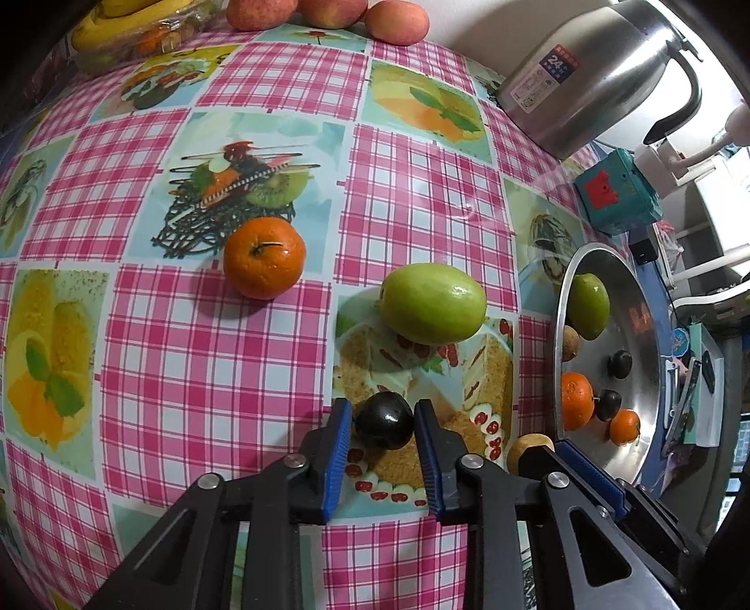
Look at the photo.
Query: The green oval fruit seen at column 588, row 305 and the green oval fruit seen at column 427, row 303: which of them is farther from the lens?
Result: the green oval fruit seen at column 588, row 305
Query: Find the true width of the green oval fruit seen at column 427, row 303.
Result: Just about 2.0 inches.
